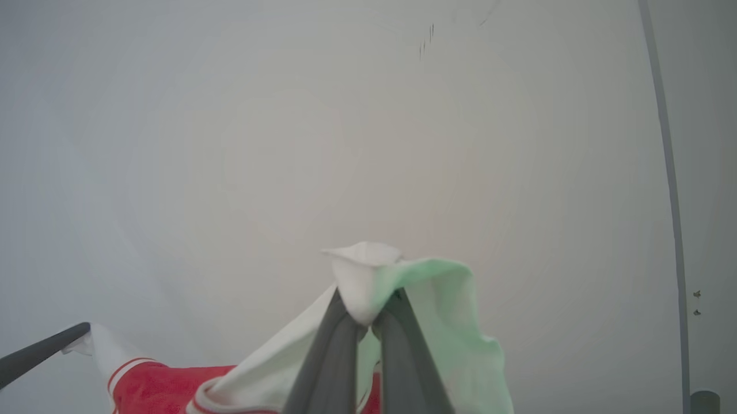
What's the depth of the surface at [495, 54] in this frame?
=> Depth: 13.2 inches.
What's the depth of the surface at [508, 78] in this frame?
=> Depth: 13.3 inches.
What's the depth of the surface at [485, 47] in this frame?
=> Depth: 13.2 inches.
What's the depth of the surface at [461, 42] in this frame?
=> Depth: 13.3 inches.
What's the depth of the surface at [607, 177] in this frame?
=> Depth: 13.7 inches.
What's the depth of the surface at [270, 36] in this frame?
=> Depth: 14.9 inches.
